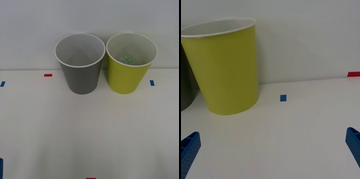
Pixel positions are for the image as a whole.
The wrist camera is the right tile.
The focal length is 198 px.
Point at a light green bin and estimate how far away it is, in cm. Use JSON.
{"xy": [224, 68], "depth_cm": 47.1}
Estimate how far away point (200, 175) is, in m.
0.372
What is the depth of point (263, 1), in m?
0.576
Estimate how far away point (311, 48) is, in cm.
63.8
